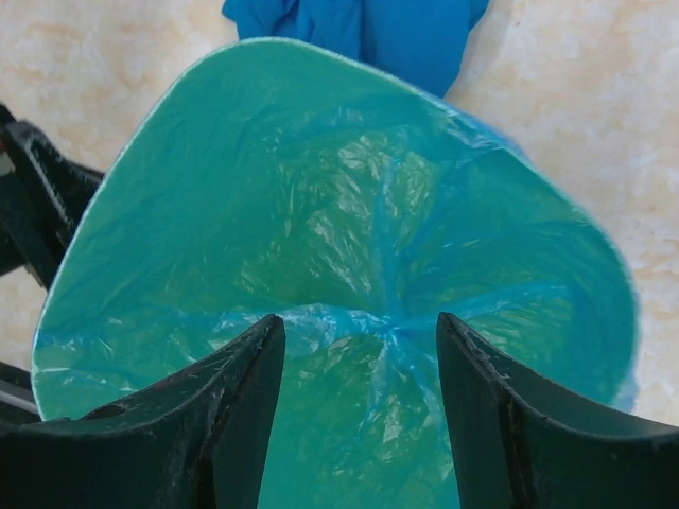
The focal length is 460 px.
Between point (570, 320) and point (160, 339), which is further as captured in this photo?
point (160, 339)

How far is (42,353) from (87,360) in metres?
0.018

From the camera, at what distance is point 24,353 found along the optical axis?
540mm

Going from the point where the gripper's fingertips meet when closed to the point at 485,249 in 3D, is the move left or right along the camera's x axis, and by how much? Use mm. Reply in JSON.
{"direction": "right", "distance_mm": 60}

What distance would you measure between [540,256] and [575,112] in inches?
10.24

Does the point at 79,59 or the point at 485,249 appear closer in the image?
the point at 485,249

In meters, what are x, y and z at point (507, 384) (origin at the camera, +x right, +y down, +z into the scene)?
(0.032, 0.025, 0.085)

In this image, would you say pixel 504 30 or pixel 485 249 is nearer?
pixel 485 249

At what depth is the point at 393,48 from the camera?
14.50 inches

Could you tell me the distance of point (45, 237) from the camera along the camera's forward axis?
0.244 meters

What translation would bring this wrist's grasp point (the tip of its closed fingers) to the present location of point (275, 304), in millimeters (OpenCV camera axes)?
(-41, 6, 103)

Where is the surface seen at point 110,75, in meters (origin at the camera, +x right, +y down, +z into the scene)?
(-0.243, -0.190, 0.504)

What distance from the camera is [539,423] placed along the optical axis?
0.063 m

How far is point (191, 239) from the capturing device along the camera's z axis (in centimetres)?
23.2

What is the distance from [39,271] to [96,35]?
0.374 meters

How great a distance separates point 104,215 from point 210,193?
46mm

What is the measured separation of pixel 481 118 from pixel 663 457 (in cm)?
40.4

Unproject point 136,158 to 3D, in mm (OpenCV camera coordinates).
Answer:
(-87, -41, 202)

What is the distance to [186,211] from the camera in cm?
22.4

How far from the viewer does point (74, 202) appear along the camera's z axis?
0.253m

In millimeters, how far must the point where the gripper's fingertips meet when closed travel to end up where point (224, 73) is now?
118

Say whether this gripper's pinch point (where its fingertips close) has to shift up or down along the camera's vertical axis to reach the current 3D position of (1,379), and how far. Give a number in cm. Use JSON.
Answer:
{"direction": "down", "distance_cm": 12.2}

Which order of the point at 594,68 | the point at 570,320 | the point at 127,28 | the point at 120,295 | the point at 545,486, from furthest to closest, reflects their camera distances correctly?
the point at 127,28, the point at 594,68, the point at 120,295, the point at 570,320, the point at 545,486

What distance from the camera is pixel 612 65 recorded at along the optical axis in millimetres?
375

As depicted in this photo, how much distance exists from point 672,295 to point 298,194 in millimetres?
335

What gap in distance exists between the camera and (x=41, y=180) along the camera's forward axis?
0.772 ft

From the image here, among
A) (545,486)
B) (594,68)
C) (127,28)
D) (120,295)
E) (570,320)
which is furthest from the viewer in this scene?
(127,28)
